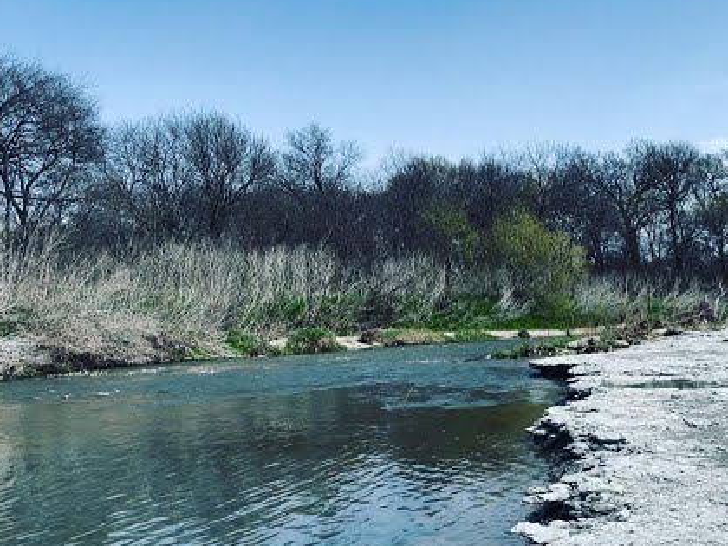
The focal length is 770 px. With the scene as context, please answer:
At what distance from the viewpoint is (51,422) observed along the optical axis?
12.5 m

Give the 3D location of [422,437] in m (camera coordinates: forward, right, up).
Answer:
(9.95, 0.75, -2.13)

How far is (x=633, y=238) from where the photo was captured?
5114 centimetres

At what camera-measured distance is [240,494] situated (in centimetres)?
740

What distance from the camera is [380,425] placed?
36.5ft

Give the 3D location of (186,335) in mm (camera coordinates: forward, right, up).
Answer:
(25598, -5856, -2064)

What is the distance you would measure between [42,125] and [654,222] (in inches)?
1504

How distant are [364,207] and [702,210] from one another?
21.7 metres

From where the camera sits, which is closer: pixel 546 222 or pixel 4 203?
pixel 4 203

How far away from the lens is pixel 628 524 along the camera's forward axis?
5.10 m

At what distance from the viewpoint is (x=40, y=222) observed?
123 ft

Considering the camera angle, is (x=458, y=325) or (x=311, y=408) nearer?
(x=311, y=408)

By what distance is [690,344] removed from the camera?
66.4ft

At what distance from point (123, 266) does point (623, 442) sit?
963 inches

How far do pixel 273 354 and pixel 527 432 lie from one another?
17535mm

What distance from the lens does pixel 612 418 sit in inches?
352

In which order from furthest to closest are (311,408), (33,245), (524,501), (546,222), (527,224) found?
1. (546,222)
2. (527,224)
3. (33,245)
4. (311,408)
5. (524,501)

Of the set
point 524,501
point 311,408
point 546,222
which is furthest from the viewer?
point 546,222

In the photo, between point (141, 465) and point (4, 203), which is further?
point (4, 203)

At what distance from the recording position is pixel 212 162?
151 ft

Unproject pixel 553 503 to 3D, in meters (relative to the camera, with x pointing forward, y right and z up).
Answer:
(5.92, 1.47, -1.78)

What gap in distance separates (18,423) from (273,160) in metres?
37.6

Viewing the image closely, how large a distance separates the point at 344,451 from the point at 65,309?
51.5 ft
